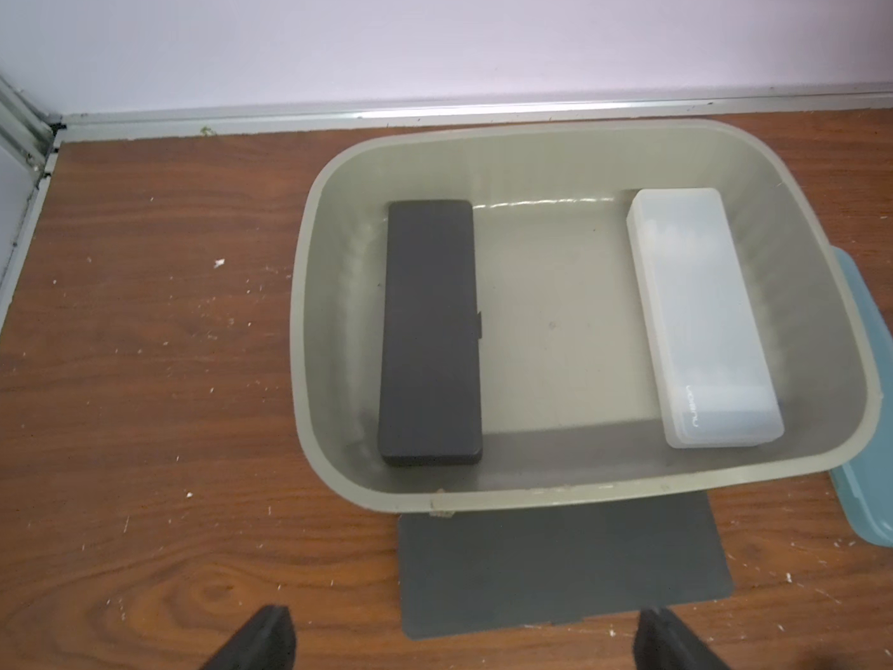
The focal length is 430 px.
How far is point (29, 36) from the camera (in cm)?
37.6
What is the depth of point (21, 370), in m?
0.326
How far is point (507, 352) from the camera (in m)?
0.324
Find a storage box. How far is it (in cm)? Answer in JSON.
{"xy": [575, 442], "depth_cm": 30.1}
